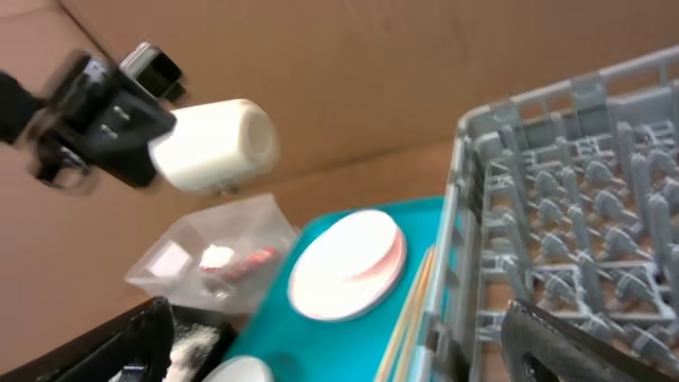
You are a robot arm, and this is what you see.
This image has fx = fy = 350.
Give the depth of the plate seen at (x=346, y=265) relative to the camera. Use centimeters. Round it. Answer: Roughly 48 centimeters.
Along the viewing direction, how far away is the rack seen at (x=572, y=179) (centimeters)? Round it. Answer: 41 centimeters or so.
So which is further, the spot at pixel (x=297, y=88) or the cup seen at (x=218, y=143)? Answer: The spot at pixel (x=297, y=88) is the farther one.
Which sits further from the lens, the spot at pixel (x=586, y=41) or the spot at pixel (x=112, y=244)? Answer: The spot at pixel (x=112, y=244) is more distant.
I'm trying to tell which is farther from the camera, the spot at pixel (x=140, y=320) or the spot at pixel (x=187, y=167). Answer: The spot at pixel (x=187, y=167) is deeper.
Checking: how far is the spot at pixel (x=417, y=84) from my camera right now (centimeters)? Round it. Answer: The depth is 63 centimeters.
What is the distance between the camera and the spot at pixel (x=508, y=81) (centimeters)? Round it. Answer: Close to 56 centimeters.
How far is it from the cup seen at (x=218, y=143) over to the rack seen at (x=572, y=179) (centimeters)? Round it. Answer: It comes to 40 centimeters.
